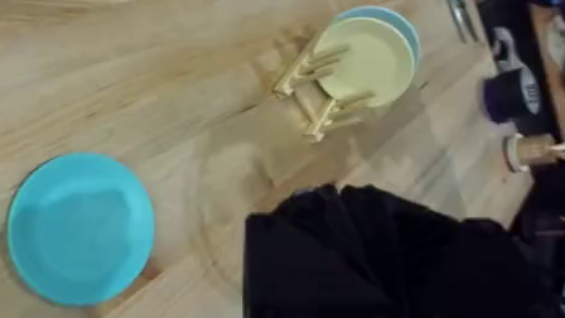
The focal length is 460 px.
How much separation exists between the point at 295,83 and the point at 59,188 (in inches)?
11.12

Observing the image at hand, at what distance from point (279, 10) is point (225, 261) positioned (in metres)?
0.306

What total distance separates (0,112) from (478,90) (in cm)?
87.2

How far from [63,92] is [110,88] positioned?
0.134 ft

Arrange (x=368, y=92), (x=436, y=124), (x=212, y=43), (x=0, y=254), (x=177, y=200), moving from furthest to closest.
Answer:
(x=436, y=124), (x=368, y=92), (x=212, y=43), (x=177, y=200), (x=0, y=254)

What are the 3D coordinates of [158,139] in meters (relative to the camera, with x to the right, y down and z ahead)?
(-0.113, -0.018, 0.407)

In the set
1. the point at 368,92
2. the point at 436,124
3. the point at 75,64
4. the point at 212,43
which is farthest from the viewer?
the point at 436,124

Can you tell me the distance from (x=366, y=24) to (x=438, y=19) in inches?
16.56

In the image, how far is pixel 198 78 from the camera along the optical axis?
1.480 feet

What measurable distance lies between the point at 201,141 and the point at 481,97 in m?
0.704

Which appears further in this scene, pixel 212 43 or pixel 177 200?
pixel 212 43

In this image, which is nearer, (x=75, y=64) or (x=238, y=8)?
(x=75, y=64)

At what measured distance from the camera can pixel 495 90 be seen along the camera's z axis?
3.106 ft

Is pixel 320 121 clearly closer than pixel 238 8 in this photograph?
No

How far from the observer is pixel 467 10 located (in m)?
0.953

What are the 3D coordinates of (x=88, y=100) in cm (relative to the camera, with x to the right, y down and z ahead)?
(-16.0, -4.8, 36.5)

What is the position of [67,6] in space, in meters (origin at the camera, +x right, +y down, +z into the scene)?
(-0.178, -0.126, 0.364)

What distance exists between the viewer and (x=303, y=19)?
586mm

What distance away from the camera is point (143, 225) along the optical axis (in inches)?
14.71

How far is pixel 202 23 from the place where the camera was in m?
0.467

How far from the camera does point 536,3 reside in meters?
1.912

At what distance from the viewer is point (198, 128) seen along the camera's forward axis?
44.1 cm

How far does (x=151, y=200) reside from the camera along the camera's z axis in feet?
1.285
